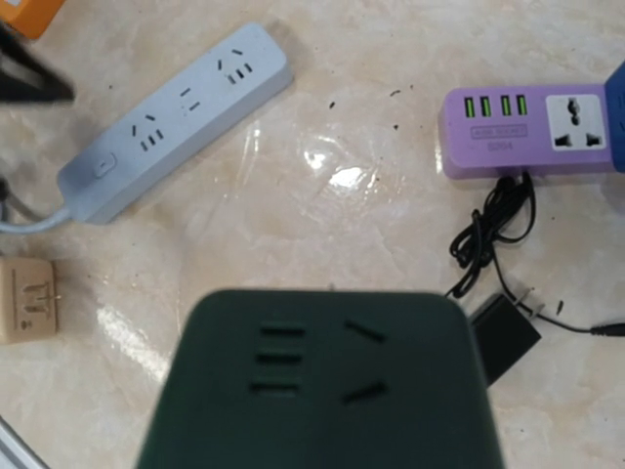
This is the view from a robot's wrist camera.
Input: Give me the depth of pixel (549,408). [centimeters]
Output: Approx. 28.0 cm.
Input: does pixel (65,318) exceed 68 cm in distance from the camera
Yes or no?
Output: No.
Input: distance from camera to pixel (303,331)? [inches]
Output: Approx. 3.4 in.
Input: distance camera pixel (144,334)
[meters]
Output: Approx. 0.324 m.
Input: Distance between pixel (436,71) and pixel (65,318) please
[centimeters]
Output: Approx. 30.8 cm.
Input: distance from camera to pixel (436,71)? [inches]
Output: Approx. 12.3 in.
